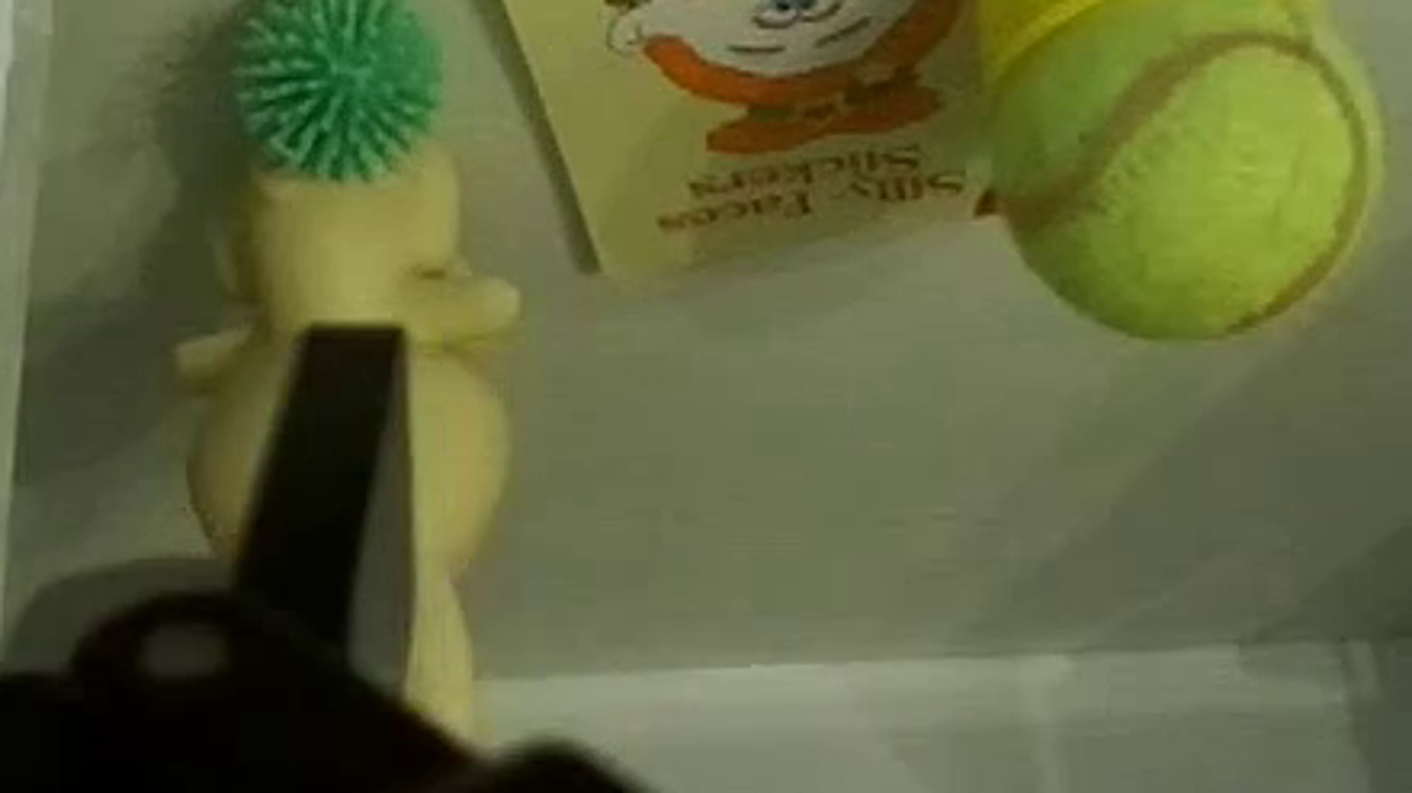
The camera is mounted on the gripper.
To grasp the tennis ball at pixel (1198,181), what opening width is needed? Reply in plain English.
Answer:
Around 6.0 centimetres across.
I want to know how far the tennis ball at pixel (1198,181) is from the camera. Reply in plain English.
Answer:
Around 36.8 centimetres.
